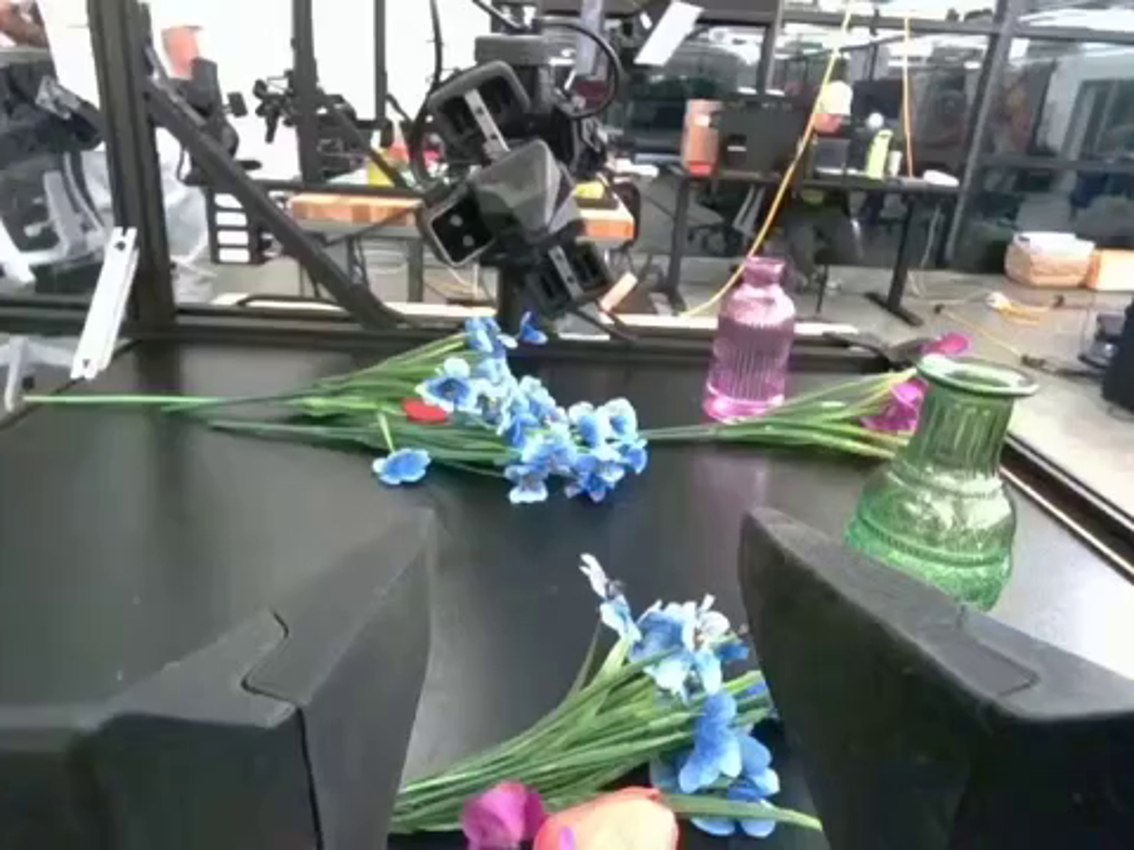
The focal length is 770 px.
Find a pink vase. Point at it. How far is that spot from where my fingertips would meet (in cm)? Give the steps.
Where the fingertips would meet: pixel (609, 547), depth ≈ 10.9 cm
Pink vase: pixel (757, 317), depth ≈ 56.6 cm
Ahead = object depth - fingertip depth = 56.6 - 10.9 = 45.7 cm
Right of the fingertips ≈ 15.4 cm
Down from the fingertips ≈ -9.2 cm
Total distance = √(ahead² + right² + down²) = √(45.7² + 15.4² + (-9.2)²) = 49.1 cm
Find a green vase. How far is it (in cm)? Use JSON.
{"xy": [934, 518], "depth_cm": 33.9}
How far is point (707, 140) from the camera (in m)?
3.010
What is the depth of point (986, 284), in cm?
430.9
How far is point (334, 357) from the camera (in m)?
0.676
